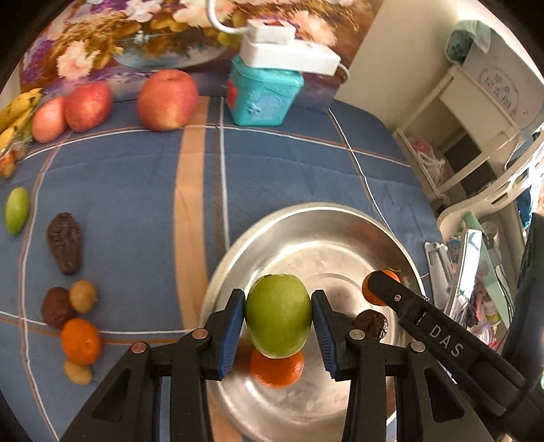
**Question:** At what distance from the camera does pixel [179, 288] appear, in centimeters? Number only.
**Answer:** 14.9

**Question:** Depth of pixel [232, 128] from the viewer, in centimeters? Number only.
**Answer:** 23.1

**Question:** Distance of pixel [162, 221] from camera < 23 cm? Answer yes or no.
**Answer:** yes

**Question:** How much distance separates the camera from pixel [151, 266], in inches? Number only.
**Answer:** 5.7

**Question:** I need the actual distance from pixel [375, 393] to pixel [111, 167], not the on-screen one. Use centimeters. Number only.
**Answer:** 26.2

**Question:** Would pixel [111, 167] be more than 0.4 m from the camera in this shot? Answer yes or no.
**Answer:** no

